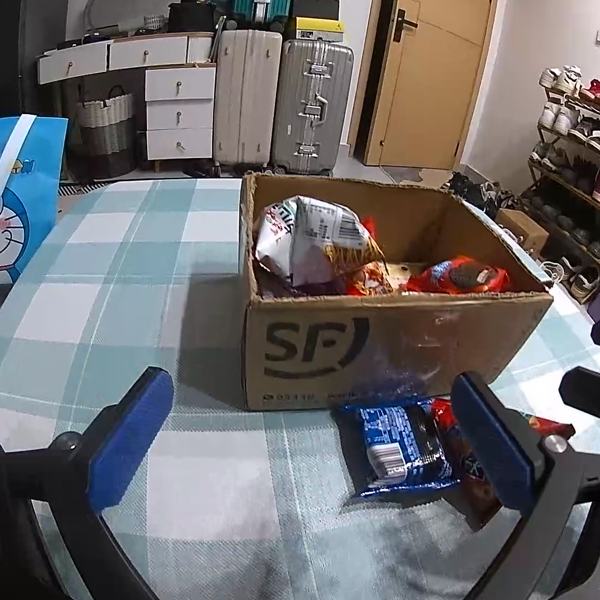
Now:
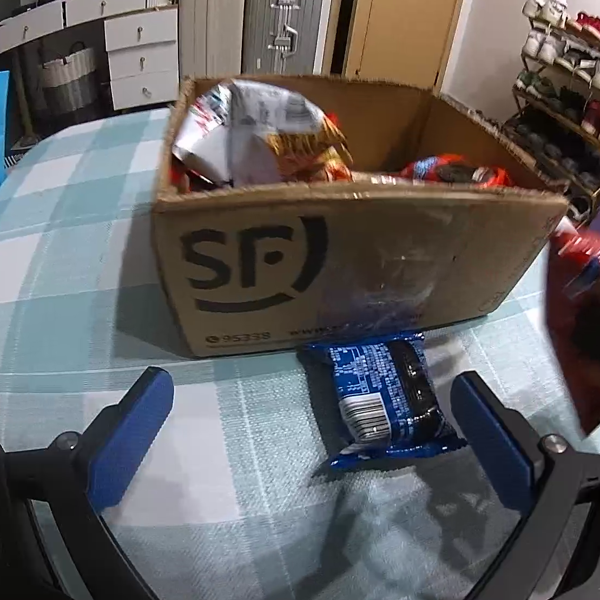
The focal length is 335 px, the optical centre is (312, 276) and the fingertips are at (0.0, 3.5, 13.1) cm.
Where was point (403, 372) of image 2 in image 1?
[416, 428]
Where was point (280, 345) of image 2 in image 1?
[318, 405]
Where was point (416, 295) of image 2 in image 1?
[427, 371]
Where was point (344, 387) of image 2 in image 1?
[371, 438]
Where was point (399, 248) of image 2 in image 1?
[417, 338]
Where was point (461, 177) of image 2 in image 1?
[468, 280]
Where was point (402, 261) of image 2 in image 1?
[418, 347]
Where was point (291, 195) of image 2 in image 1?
[348, 304]
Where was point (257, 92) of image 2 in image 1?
[319, 210]
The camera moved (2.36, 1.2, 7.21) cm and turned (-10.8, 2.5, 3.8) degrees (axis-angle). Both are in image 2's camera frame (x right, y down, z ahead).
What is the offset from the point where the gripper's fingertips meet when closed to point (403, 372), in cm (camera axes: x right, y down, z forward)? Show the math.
Same point in image 1: (416, 428)
Lens distortion: too large to triangulate
Depth ≈ 22.1 cm
Right of the camera ≈ 6.4 cm
Down from the camera ≈ 6.8 cm
Offset = (right, down, depth) − fingertips = (6.4, 6.8, 22.1) − (0.0, 3.5, 13.1) = (6.4, 3.3, 9.0) cm
Would the fingertips close on that exact spot? no
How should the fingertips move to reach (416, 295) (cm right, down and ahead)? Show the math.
Same point in image 1: (427, 371)
Lens distortion: small
Corrected for the turn = (427, 371) rotated by (10.8, -2.5, -3.8) degrees = (411, 298)
Parallax in x = 411 − 416 = -5 px, too small to triangulate
Depth ≈ 23.3 cm
Right of the camera ≈ 7.5 cm
Down from the camera ≈ 1.4 cm
Offset = (right, down, depth) − fingertips = (7.5, 1.4, 23.3) − (0.0, 3.5, 13.1) = (7.5, -2.1, 10.2) cm
Would the fingertips close on that exact spot? no
